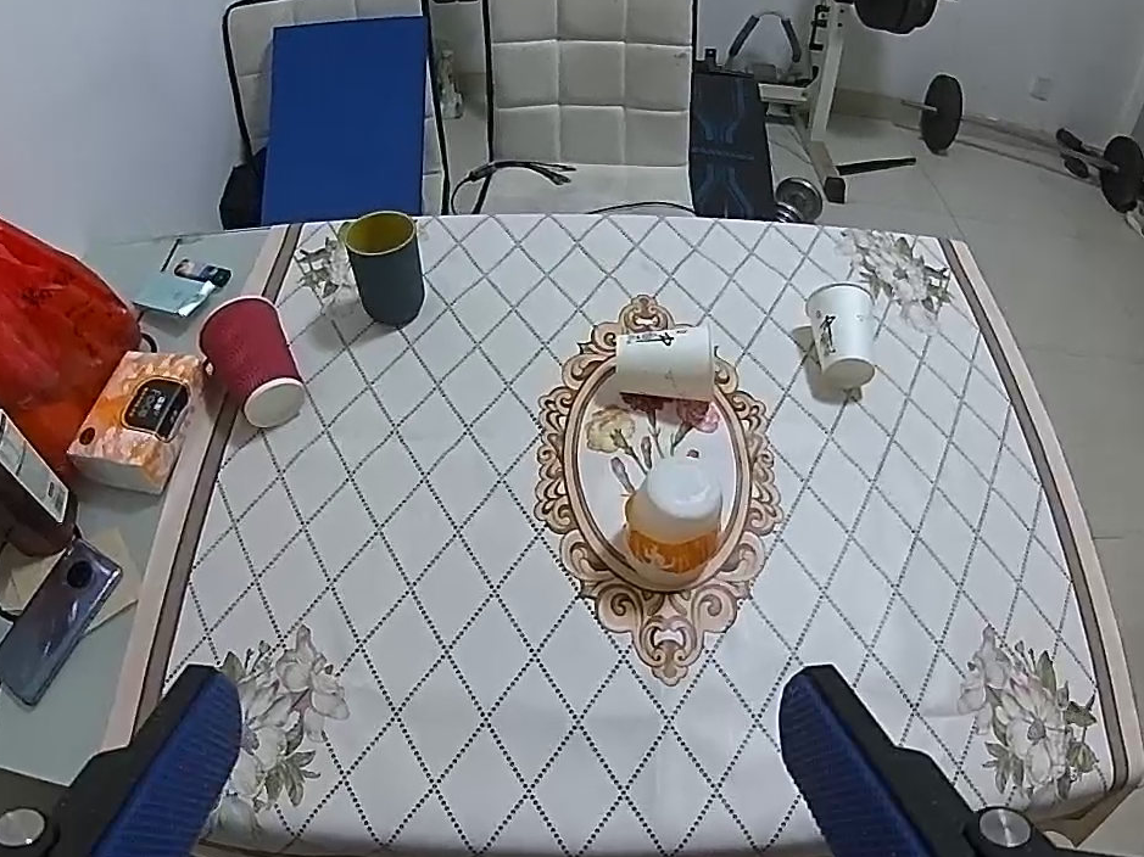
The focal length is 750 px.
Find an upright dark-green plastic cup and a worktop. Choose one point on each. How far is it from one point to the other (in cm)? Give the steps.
Upright dark-green plastic cup: pixel (386, 269), depth: about 70.9 cm
Worktop: pixel (405, 610), depth: about 58.3 cm
Offset in the image plane: about 30.7 cm
Depth offset = 70.9 - 58.3 = 12.6 cm
Distance = sqrt(offset in the image plane^2 + depth offset^2) = sqrt(30.7^2 + 12.6^2) = 33.2 cm
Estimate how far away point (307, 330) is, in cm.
77.3
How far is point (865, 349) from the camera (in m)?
0.656
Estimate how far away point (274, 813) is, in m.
0.487
